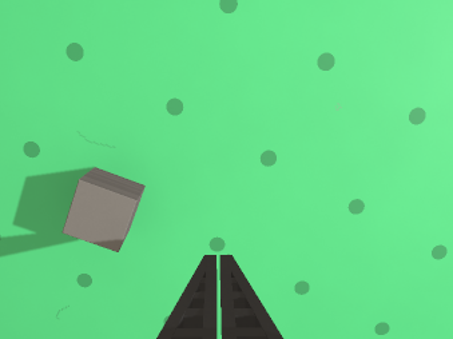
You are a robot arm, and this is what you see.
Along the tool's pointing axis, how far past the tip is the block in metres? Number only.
0.027

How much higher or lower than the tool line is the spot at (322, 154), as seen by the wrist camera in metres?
0.027 up

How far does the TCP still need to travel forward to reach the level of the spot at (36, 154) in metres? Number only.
0.050

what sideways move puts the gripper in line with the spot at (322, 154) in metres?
0.046 to the right

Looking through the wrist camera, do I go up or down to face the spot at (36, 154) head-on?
up

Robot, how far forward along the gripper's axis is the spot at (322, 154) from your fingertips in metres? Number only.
0.052

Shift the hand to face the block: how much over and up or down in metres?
0.045 to the left, then 0.009 up

